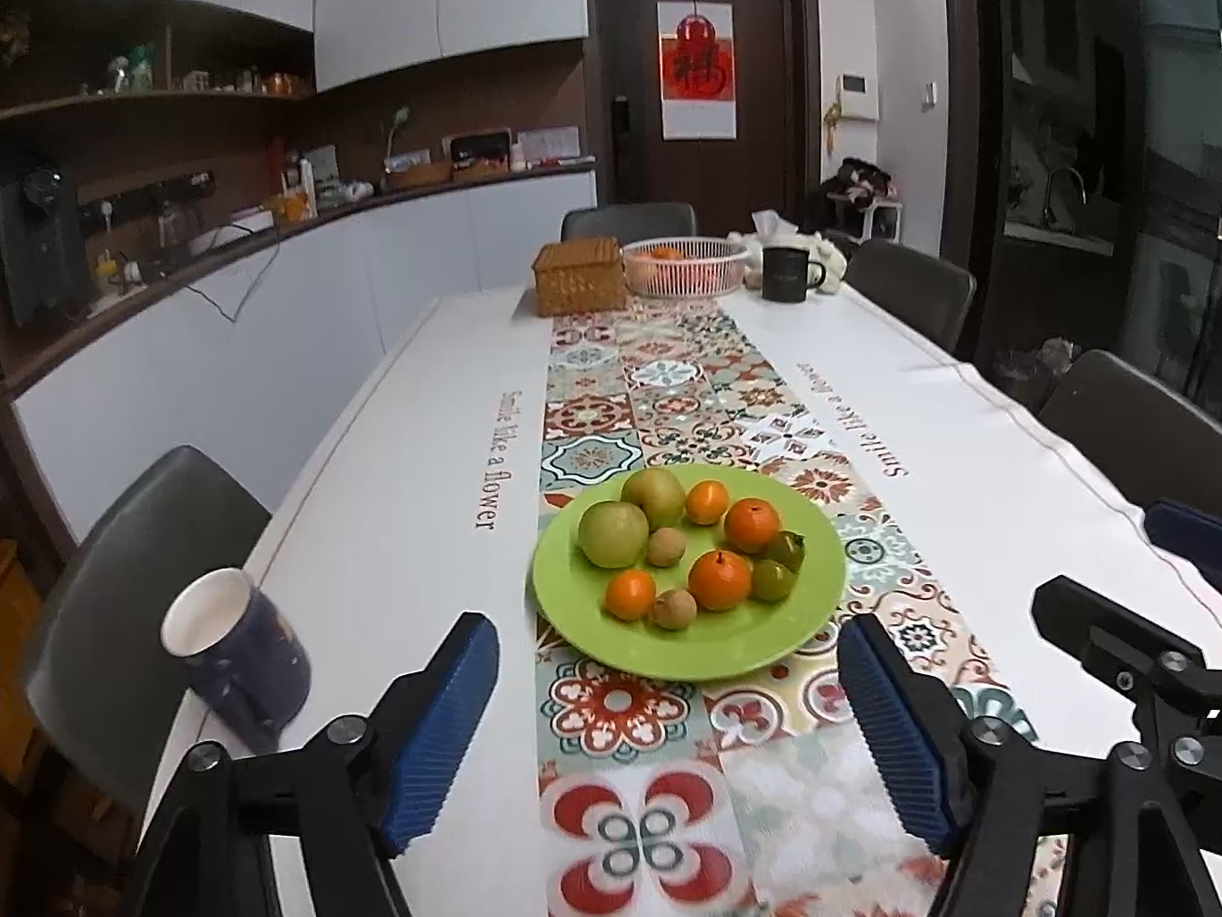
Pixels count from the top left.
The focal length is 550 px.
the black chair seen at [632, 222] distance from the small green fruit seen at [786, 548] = 122 cm
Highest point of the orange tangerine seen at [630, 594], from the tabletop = 3 cm
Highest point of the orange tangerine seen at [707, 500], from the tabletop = 3 cm
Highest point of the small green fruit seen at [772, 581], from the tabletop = 3 cm
